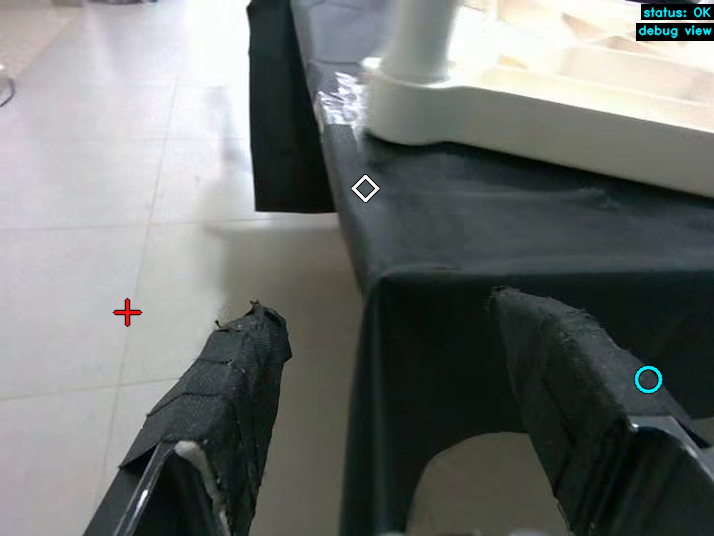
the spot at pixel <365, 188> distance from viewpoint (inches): 8.9
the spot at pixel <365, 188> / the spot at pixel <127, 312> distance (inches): 38.1
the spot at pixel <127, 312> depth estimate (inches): 40.1
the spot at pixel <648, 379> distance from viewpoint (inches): 2.7
